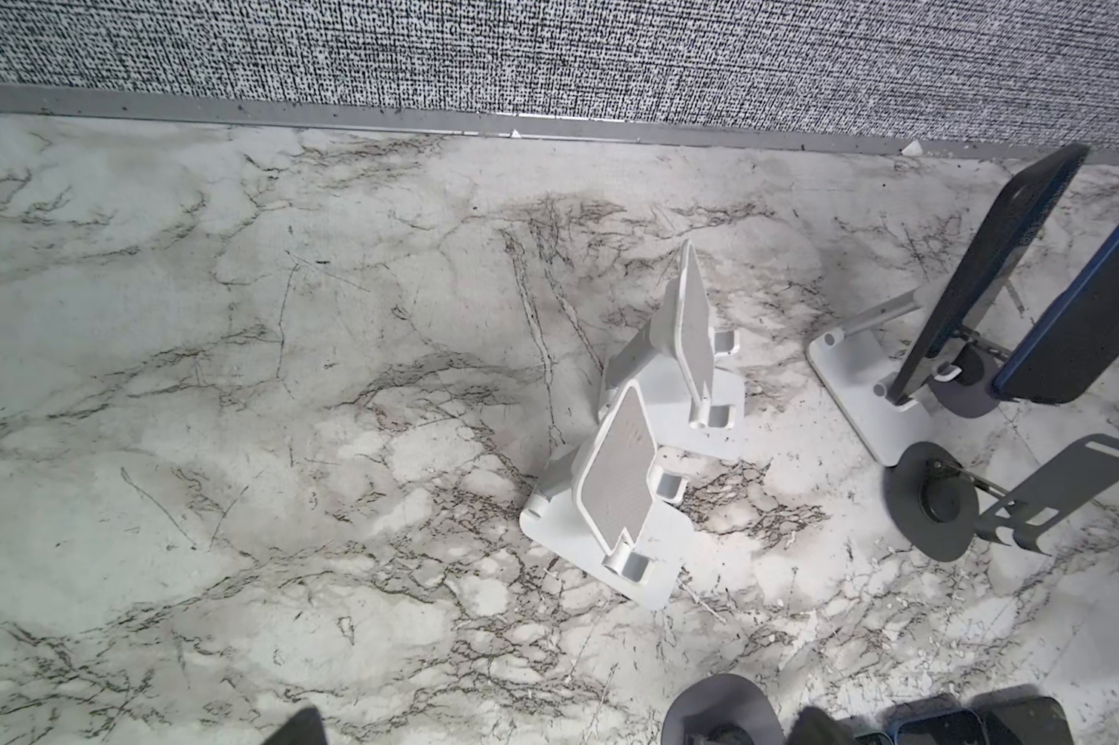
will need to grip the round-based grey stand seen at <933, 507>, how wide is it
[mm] 80
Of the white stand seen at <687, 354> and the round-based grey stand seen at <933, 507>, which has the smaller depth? white stand
